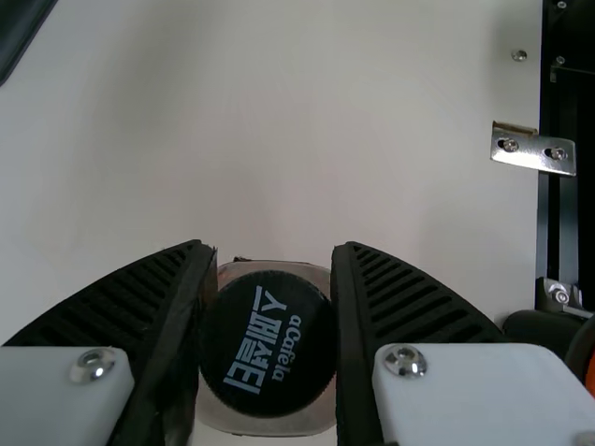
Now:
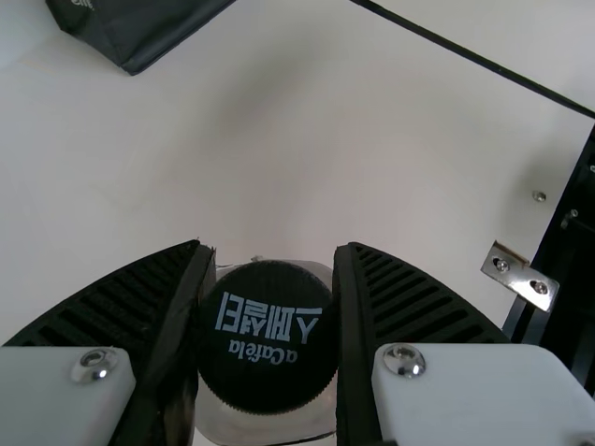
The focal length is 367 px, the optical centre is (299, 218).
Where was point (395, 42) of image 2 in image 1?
out of view
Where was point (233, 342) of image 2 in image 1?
moved
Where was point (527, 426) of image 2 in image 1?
on the gripper
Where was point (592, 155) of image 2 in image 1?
out of view
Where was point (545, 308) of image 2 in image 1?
[570, 171]
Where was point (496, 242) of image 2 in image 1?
[495, 123]
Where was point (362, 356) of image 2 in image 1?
on the gripper
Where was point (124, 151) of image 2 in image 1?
[31, 181]
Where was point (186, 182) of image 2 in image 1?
[123, 189]
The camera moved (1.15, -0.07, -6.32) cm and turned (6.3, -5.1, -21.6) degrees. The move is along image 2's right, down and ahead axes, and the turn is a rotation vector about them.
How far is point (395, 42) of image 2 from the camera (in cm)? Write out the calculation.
Same point in image 1: out of view, so can't triangulate
Estimated depth ~ 47.8 cm
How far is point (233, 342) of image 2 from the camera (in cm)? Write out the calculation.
Same point in image 1: it moved, so can't triangulate
Estimated depth ~ 9.5 cm
